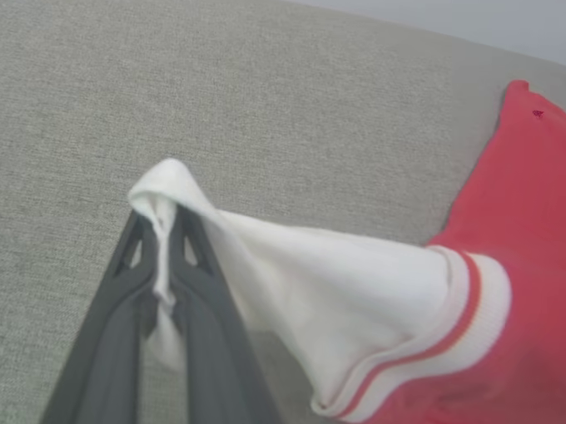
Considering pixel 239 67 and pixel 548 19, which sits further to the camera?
pixel 548 19

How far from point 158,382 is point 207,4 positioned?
33.1cm

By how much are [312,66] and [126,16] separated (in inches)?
6.09

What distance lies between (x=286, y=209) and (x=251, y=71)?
0.125 meters

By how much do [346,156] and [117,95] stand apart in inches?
5.77

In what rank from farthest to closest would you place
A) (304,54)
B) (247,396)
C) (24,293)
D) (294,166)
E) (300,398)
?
1. (304,54)
2. (294,166)
3. (300,398)
4. (24,293)
5. (247,396)

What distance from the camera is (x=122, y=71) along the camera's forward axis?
25.3cm

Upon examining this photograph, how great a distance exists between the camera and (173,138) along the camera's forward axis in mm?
228

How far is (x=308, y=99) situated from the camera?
29.1cm

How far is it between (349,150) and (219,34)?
0.149m

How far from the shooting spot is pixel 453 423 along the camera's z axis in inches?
7.03

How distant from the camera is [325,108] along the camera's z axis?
0.290 metres

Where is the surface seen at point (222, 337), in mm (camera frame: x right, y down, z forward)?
(-10, 21, 69)

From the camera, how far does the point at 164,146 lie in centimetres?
22.2

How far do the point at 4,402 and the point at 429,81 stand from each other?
0.361 meters

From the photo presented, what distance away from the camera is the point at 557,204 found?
11.57 inches

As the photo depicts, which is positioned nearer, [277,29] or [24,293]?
[24,293]

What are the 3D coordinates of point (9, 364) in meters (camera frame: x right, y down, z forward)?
(-0.101, 0.059, 0.138)

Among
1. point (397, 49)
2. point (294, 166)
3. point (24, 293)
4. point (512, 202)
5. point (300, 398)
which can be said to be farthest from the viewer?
point (397, 49)

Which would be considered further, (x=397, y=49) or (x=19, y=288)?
(x=397, y=49)

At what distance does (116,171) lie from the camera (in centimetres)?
20.1

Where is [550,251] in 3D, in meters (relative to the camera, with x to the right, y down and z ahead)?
(0.145, 0.021, 0.264)

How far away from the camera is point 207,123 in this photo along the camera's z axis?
0.803ft
